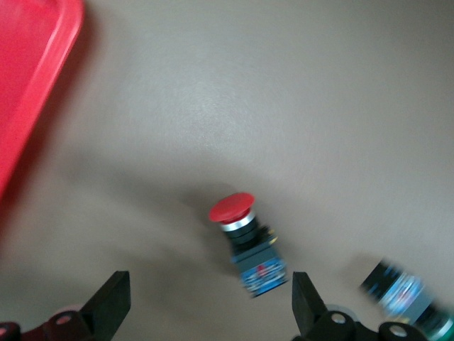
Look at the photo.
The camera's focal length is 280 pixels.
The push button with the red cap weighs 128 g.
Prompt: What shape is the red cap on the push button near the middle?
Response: Round, like a mushroom cap

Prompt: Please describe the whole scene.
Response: A push button with a red cap and a black and blue body lies on a greyish surface. A similar part with a green end is at the lower right, partly out of view, and the corner of a red tray shows at the upper left. Two black gripper fingers reach in from the bottom edge.

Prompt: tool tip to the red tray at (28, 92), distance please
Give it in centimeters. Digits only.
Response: 17.6

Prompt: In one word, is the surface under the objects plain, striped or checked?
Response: Plain

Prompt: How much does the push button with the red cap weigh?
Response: The push button with the red cap weighs 128 g.

